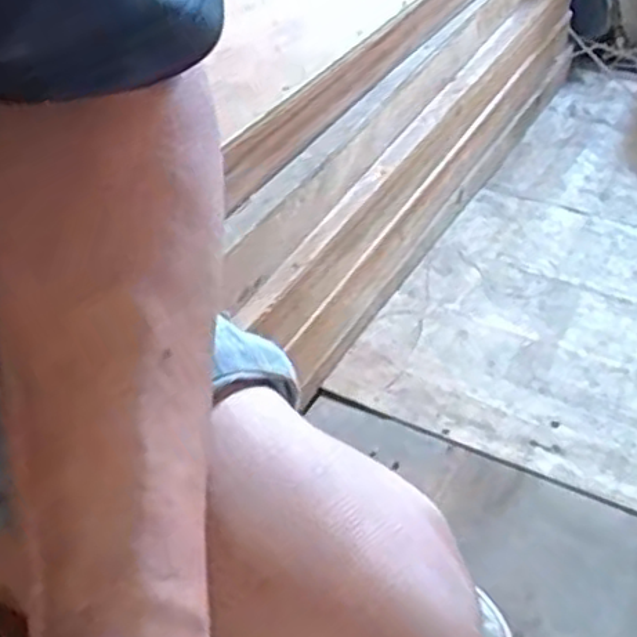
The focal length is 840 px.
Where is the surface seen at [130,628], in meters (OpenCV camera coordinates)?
(-0.044, 0.072, 0.208)

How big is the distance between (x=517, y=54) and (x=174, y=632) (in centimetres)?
121.5

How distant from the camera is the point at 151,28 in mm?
231

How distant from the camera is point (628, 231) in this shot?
1.117m

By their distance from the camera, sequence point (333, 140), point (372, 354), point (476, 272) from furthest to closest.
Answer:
point (476, 272) > point (372, 354) > point (333, 140)

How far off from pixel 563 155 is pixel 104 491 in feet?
3.901

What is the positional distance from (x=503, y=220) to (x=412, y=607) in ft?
3.128

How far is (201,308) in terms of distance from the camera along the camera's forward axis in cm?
24.0

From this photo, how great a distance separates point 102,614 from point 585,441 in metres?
0.682

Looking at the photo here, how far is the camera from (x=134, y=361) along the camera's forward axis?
0.227m

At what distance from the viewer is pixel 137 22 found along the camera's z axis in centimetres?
22.8

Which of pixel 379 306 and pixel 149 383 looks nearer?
pixel 149 383

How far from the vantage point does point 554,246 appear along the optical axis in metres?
1.082

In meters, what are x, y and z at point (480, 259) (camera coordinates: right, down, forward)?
(0.205, -0.076, 1.047)

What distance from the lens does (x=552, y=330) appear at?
3.110ft

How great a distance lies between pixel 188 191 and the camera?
24.5cm

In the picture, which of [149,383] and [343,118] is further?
[343,118]

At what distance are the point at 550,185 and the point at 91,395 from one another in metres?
1.089

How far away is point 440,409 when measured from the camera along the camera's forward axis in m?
0.838

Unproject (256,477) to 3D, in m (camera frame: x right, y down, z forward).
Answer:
(-0.019, 0.049, 0.270)

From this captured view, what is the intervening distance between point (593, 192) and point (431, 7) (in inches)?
15.07

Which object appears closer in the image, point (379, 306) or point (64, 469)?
point (64, 469)

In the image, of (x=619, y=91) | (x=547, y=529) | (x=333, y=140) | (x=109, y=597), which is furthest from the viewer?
(x=619, y=91)
